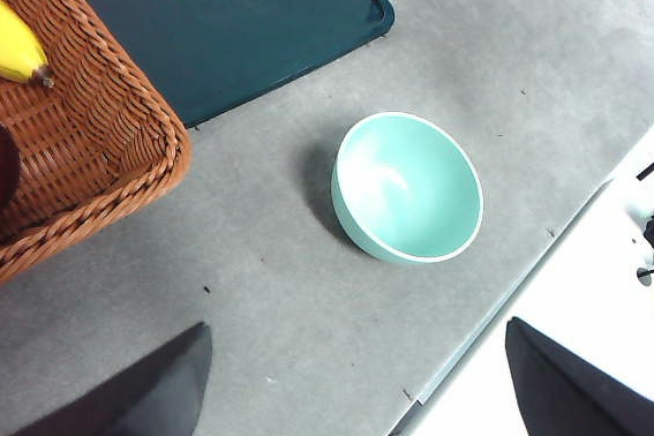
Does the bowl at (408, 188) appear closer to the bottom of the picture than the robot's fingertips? no
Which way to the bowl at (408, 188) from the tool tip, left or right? right
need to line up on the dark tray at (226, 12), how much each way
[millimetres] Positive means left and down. (113, -71)
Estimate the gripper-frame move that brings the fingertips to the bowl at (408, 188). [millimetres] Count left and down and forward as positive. (-41, 71, 323)
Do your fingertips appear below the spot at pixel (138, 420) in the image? no
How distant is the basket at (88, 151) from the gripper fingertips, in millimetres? 293
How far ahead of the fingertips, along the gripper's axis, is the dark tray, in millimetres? 366
